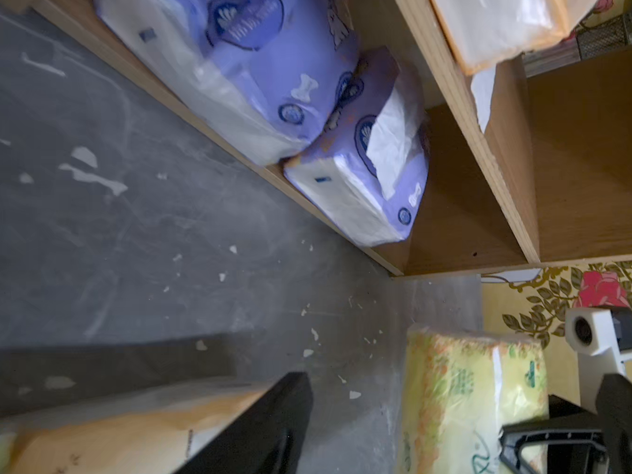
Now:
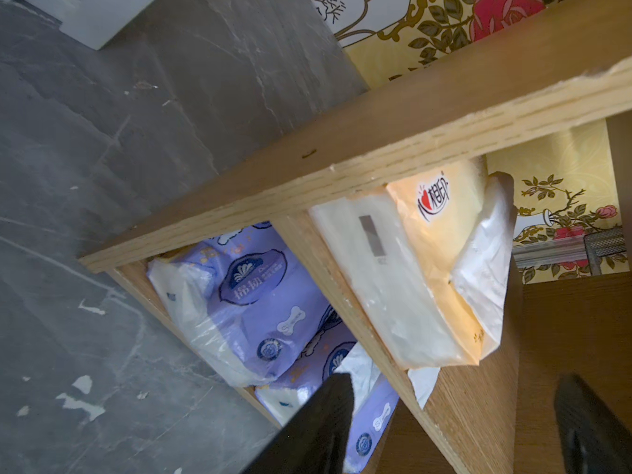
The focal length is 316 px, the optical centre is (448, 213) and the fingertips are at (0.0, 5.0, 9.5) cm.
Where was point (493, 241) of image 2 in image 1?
out of view
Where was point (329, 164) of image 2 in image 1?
out of view
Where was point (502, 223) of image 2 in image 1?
out of view
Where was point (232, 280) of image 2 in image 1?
[218, 26]
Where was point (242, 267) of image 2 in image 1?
[223, 11]
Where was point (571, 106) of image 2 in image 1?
out of view
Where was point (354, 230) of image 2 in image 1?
out of view
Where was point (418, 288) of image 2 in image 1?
out of view
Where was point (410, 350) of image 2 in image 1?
[482, 35]
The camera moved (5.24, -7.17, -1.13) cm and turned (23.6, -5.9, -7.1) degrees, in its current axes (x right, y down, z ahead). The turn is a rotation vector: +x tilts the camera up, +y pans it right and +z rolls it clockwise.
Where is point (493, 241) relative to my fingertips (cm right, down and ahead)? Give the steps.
In image 1: out of view, so can't triangulate
Depth ~ 18.0 cm
Right of the camera = (x - centre x) * depth / focal length = (493 - 448) * 18.0 / 316 = 2.6 cm
Down from the camera = (y - centre y) * depth / focal length = (241 - 213) * 18.0 / 316 = 1.6 cm
Offset = (right, down, depth) - fingertips = (2.6, 1.6, 18.0) - (0.0, 5.0, 9.5) = (2.6, -3.4, 8.5) cm
Is that point where the fingertips would close? no
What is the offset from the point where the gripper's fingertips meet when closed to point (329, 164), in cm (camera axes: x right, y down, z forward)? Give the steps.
In image 1: out of view, so can't triangulate
Depth ~ 10.8 cm
Right of the camera = (x - centre x) * depth / focal length = (329 - 448) * 10.8 / 316 = -4.1 cm
Down from the camera = (y - centre y) * depth / focal length = (164 - 213) * 10.8 / 316 = -1.7 cm
Offset = (right, down, depth) - fingertips = (-4.1, -1.7, 10.8) - (0.0, 5.0, 9.5) = (-4.1, -6.7, 1.3) cm
Is that point where the fingertips would close? no
